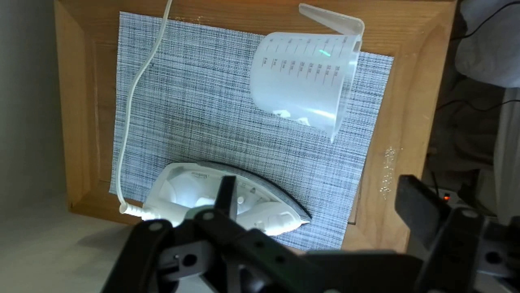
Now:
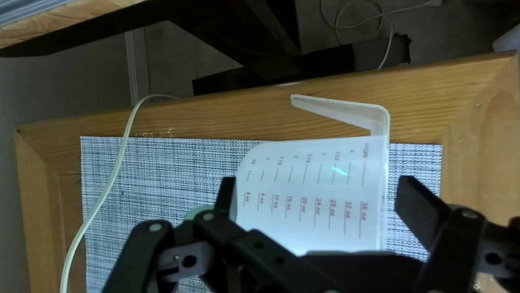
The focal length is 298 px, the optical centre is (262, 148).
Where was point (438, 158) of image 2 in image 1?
[389, 66]
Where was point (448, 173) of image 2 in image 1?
[393, 77]
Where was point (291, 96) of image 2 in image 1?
[300, 4]
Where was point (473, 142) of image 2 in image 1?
[413, 58]
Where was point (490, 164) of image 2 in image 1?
[419, 74]
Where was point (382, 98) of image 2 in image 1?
[363, 17]
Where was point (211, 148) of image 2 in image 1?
[231, 37]
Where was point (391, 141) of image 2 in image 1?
[361, 50]
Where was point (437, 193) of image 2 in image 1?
[383, 90]
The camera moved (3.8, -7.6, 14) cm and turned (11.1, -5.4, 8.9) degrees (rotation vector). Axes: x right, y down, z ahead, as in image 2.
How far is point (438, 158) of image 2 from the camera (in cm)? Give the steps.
In image 1: (389, 66)
Lens distortion: small
Corrected for the turn = (389, 66) rotated by (-11.1, 5.4, -8.9) degrees = (408, 103)
Shift in y = 103 - 158 = -55 px
Pixels from centre = 103 - 148 = -45 px
Depth = (focal length * move down - pixels from centre * move ahead) / shift = (298 * (-7.6) - (-45) * 14) / (-55) = (-2264.8 - (-630)) / (-55) = -1634.8 / (-55) = 29.7 cm
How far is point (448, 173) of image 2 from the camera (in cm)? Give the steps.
In image 1: (393, 77)
Lens distortion: small
Corrected for the turn = (393, 77) rotated by (-11.1, 5.4, -8.9) degrees = (414, 112)
Shift in y = 112 - 173 = -61 px
Pixels from centre = 112 - 148 = -36 px
Depth = (focal length * move down - pixels from centre * move ahead) / shift = (298 * (-7.6) - (-36) * 14) / (-61) = (-2264.8 - (-504)) / (-61) = -1760.8 / (-61) = 28.9 cm
